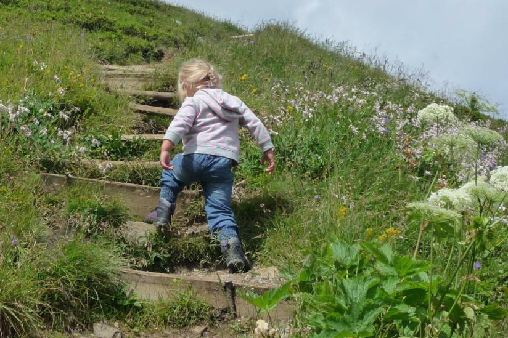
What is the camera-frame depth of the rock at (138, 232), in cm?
461.7
